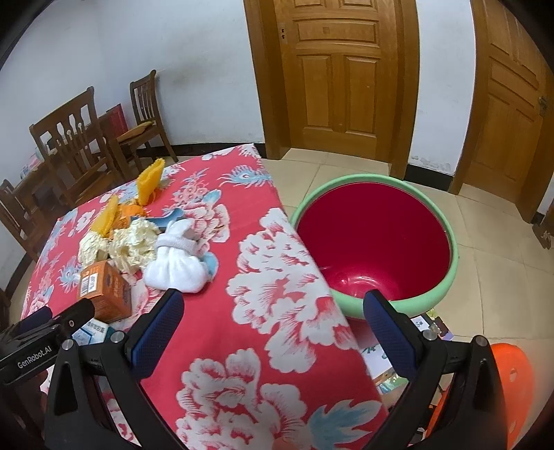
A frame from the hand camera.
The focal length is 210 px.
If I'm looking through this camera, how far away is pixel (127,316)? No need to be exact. Around 172 millimetres
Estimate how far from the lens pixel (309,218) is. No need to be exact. Around 337 millimetres
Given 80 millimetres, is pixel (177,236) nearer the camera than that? No
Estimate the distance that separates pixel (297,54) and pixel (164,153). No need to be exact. Around 1585 millimetres
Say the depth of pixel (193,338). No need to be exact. Around 161 millimetres
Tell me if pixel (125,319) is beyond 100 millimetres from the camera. Yes
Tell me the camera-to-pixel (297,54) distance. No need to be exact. Around 1068 millimetres
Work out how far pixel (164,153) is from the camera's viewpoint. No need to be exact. Around 1895 millimetres
